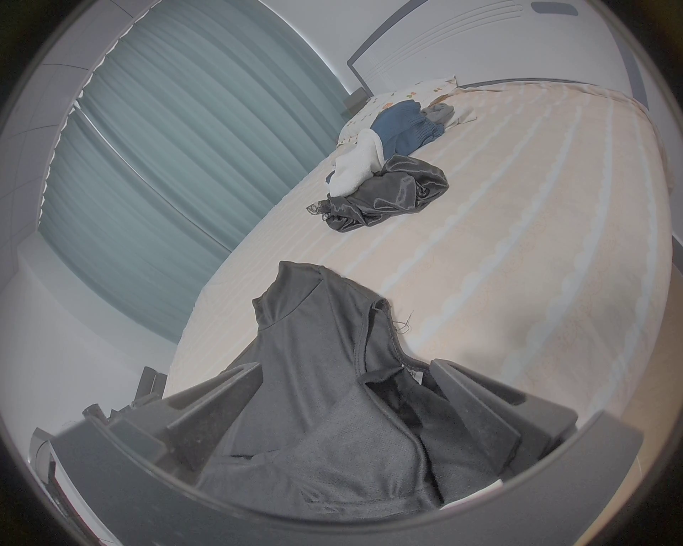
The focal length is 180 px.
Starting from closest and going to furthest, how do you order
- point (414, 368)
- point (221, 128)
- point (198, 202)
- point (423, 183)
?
point (414, 368), point (423, 183), point (221, 128), point (198, 202)

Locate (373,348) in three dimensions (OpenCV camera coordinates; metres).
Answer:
(0.032, 0.076, 0.176)

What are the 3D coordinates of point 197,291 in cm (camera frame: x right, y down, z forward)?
(-150.7, 19.4, 163.1)

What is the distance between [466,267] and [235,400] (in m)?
0.21

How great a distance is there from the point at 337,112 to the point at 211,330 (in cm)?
174.1

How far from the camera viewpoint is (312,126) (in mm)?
1245

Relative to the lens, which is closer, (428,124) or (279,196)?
(428,124)

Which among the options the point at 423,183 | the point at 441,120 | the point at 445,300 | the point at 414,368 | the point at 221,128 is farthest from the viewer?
the point at 221,128

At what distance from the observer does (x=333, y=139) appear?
134.8cm

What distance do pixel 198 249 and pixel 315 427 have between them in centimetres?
186.3

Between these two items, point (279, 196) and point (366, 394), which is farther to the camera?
point (279, 196)

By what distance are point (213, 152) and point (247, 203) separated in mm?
509

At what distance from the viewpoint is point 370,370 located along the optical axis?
161 millimetres

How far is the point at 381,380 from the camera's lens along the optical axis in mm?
141

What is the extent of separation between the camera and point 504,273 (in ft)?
0.45

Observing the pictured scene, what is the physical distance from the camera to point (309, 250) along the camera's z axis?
411mm

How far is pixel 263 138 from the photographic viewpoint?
118.0cm

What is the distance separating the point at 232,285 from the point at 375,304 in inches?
28.70

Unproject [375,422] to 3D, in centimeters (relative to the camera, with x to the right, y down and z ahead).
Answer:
(2.8, 12.3, 12.4)

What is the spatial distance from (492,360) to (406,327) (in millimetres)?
85

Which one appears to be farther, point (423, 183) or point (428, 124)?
point (428, 124)

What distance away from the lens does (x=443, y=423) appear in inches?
3.89

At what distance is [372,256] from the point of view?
26.8 cm
